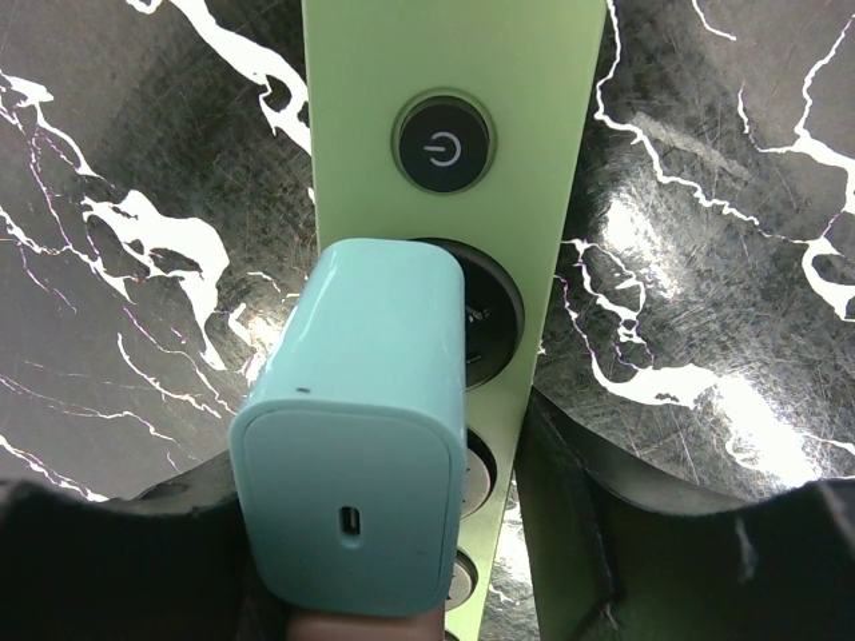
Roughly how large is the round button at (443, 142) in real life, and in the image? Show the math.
Real size ≈ 1.6 cm
Opposite edges: (443, 96), (443, 192)
Size in pixels = 192 - 96 = 96 px
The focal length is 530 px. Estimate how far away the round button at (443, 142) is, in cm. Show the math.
Distance from the camera = focal length * real size / size in pixels = 530 * 1.6 / 96 = 8.8 cm
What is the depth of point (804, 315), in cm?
12.7
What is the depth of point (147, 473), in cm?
19.4
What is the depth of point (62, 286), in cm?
15.3
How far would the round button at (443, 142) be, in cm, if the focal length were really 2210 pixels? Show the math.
Distance from the camera = focal length * real size / size in pixels = 2210 * 1.6 / 96 = 36.8 cm
